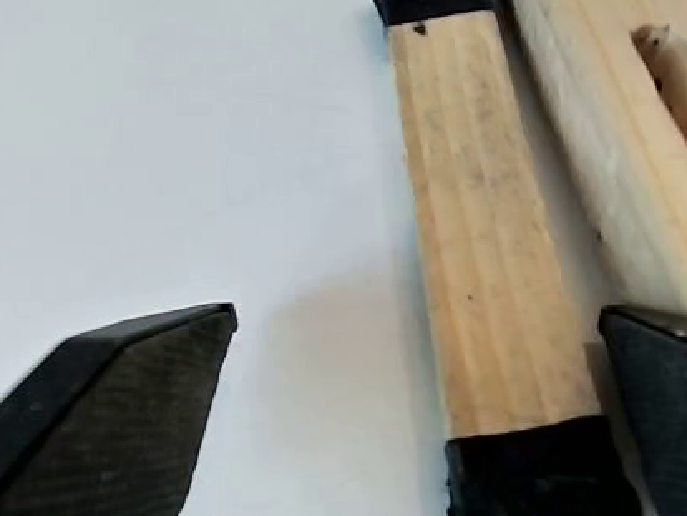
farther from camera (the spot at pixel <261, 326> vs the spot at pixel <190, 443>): spot at pixel <261, 326>
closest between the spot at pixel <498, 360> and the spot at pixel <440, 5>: spot at pixel <498, 360>
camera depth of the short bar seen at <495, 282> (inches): 3.6
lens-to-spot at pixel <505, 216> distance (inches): 3.7
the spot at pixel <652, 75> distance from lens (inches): 4.1
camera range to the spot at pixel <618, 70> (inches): 3.8
